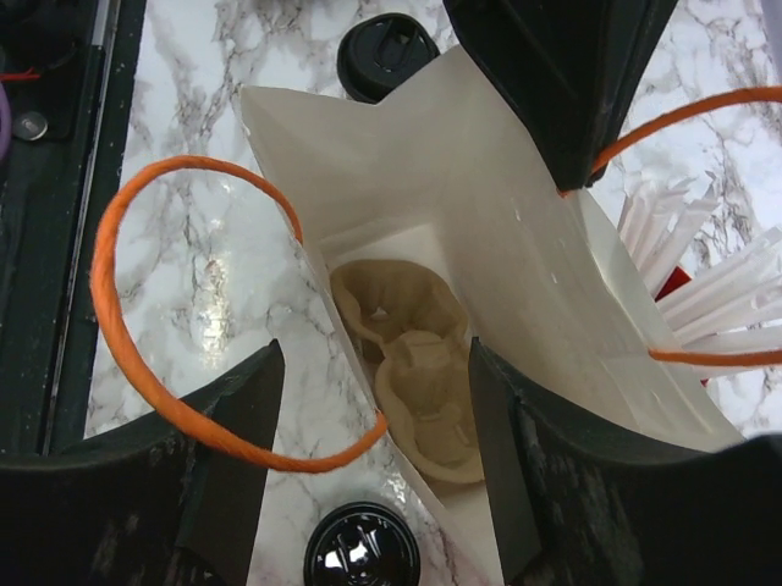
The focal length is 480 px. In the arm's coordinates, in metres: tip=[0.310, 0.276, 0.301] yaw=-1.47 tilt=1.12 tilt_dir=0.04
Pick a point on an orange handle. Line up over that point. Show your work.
Orange handle: pixel (197, 426)
Spot straight below the gripper: (351, 396)
Error right in the picture ≈ -0.036 m
Error up in the picture ≈ -0.018 m
Picture right, in the arm's axes = (cos(yaw), sin(yaw)) = (cos(-1.47), sin(-1.47)) = (0.101, -0.995)
Picture up, in the arm's axes = (-sin(yaw), cos(yaw)) = (0.995, 0.101)
Move = error right · picture right + error up · picture up = -0.036 · (0.101, -0.995) + (-0.018) · (0.995, 0.101) = (-0.022, 0.034) m
New position = tip + move = (0.310, 0.276) + (-0.022, 0.034) = (0.288, 0.310) m
Length of the move = √((-0.022)² + 0.034²) = 0.040 m
Lined up before moving (within 0.02 m)? 0.040 ≥ 0.02, so no
